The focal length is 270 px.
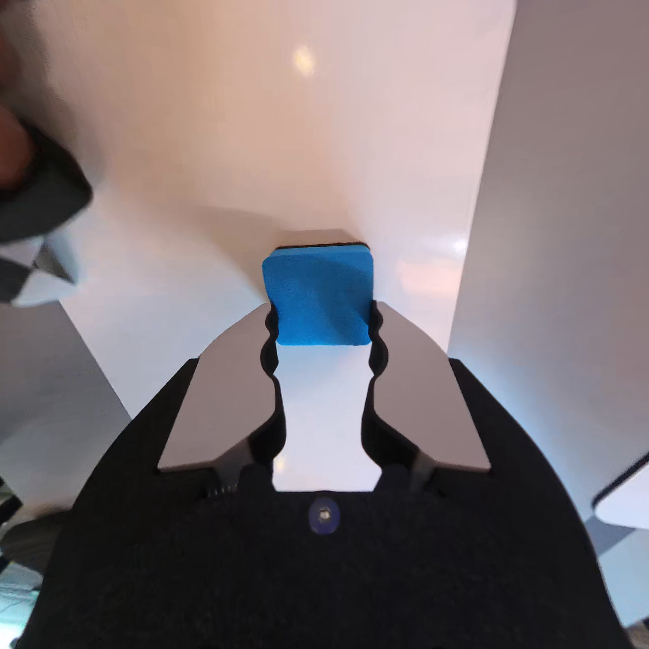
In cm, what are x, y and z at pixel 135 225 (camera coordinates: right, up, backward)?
(-9.6, 5.0, -13.9)

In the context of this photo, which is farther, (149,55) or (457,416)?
(149,55)

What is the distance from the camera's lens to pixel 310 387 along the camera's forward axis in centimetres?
18.6

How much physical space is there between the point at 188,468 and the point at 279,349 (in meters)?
0.11

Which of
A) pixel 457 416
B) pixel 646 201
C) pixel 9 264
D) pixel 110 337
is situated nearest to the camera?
pixel 457 416

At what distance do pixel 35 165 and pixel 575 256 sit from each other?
21.4 centimetres

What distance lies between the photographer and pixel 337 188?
0.12 m

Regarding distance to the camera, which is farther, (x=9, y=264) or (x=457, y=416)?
(x=9, y=264)

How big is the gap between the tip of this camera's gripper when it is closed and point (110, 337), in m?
0.14

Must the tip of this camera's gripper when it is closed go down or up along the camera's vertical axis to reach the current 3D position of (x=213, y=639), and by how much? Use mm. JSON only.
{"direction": "down", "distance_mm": 51}

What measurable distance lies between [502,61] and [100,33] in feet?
0.50

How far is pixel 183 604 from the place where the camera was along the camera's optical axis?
4.0 centimetres

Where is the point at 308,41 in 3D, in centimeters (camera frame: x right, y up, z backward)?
(-0.6, 10.5, -10.1)

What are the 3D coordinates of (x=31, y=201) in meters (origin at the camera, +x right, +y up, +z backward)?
(-0.090, 0.038, -0.083)

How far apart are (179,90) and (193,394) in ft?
0.40

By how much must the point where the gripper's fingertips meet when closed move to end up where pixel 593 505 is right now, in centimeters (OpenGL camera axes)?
(23.2, -16.4, -9.0)

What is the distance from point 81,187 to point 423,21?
0.435ft

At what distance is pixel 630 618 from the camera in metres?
0.35

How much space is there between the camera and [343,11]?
0.316 feet

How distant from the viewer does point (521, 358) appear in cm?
16.4

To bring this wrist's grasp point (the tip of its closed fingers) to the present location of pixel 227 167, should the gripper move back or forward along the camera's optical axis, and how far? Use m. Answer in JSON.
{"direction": "back", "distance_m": 0.021}

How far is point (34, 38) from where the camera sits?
0.10 m

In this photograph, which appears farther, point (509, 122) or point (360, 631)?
point (509, 122)

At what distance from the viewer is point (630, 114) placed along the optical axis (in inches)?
4.16

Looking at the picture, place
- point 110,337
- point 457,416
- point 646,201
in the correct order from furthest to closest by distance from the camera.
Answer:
point 110,337 > point 646,201 > point 457,416

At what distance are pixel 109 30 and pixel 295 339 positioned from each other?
14.1 cm

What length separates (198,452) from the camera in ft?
0.21
